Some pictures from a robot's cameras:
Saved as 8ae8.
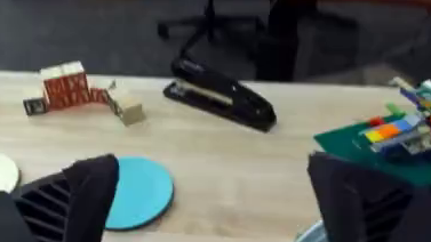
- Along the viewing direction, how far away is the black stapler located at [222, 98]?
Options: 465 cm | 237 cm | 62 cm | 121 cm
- 62 cm
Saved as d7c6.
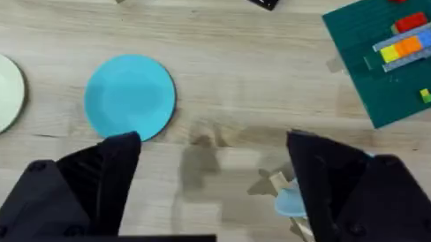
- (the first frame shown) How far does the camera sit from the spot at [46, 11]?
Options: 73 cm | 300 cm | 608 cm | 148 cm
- 300 cm
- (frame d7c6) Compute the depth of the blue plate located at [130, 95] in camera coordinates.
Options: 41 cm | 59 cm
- 41 cm
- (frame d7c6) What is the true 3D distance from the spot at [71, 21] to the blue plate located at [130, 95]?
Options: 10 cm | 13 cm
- 13 cm
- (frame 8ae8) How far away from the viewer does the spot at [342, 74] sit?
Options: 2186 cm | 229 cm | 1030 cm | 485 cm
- 229 cm
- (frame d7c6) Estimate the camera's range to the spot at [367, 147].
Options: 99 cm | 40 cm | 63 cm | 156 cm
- 40 cm
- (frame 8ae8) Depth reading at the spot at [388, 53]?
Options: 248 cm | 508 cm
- 248 cm
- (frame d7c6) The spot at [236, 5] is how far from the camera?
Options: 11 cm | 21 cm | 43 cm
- 43 cm
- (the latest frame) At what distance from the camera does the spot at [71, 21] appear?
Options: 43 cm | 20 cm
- 43 cm
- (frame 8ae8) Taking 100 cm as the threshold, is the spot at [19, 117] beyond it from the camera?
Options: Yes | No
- No
